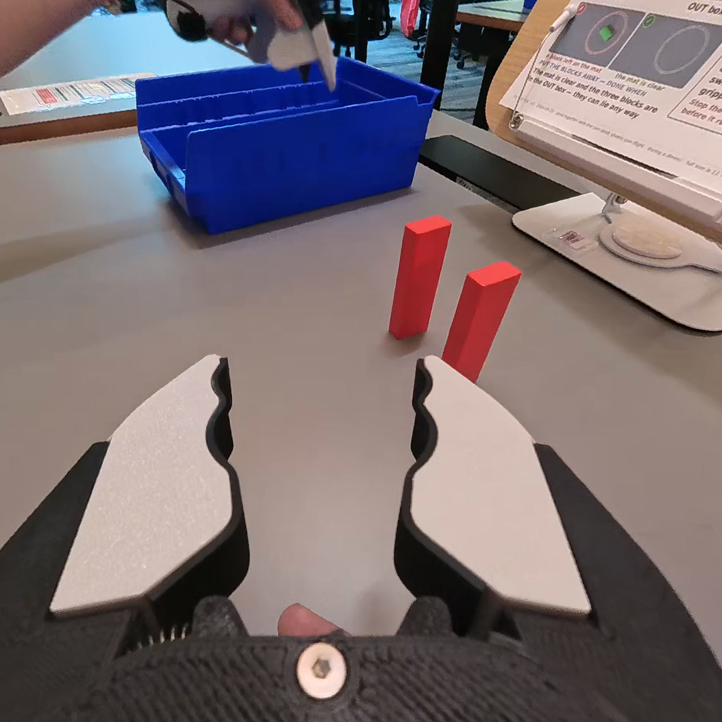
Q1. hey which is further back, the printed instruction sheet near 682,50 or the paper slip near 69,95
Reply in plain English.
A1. In this photo, of the printed instruction sheet near 682,50 and the paper slip near 69,95, the more distant one is the paper slip.

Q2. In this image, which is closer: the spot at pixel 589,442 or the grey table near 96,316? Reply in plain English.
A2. Between the grey table near 96,316 and the spot at pixel 589,442, the nearer to the camera turns out to be the spot at pixel 589,442.

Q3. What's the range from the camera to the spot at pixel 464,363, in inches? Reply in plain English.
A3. In camera coordinates, the spot at pixel 464,363 has a depth of 11.1 in.

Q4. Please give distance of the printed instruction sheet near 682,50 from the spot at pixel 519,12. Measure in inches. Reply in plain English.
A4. Measured in 3D, the distance from the printed instruction sheet near 682,50 to the spot at pixel 519,12 is 81.3 in.

